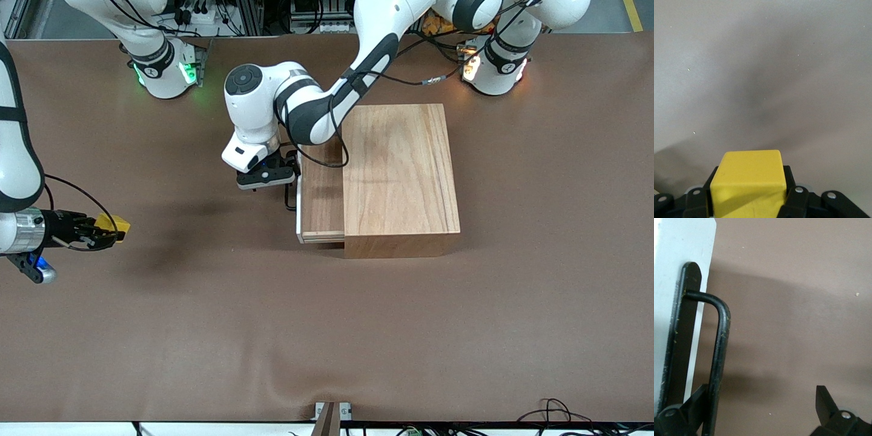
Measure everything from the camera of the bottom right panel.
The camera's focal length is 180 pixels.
Question: What distance is the black loop handle at (722,336) from the camera at? Give it in millimeters. Number only.
Answer: 130

Question: What distance is the surface at (712,266) from the camera at? Give it in millimeters. Number only.
Answer: 285

Question: What distance is the surface at (746,259) from the camera at? Give it in millimeters. Number only.
Answer: 282

Question: What distance is the surface at (819,408) from the camera at? Give it in millimeters. Number only.
Answer: 133

Question: What distance is the surface at (832,311) from the camera at? Give it in millimeters. Number only.
Answer: 274

Question: What distance is the surface at (759,237) from the camera at? Give it in millimeters. Number only.
Answer: 281

